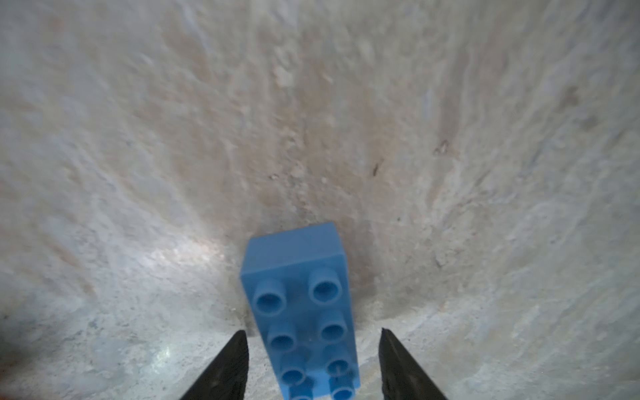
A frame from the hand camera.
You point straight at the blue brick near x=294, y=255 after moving 0.006 m left and 0.046 m up.
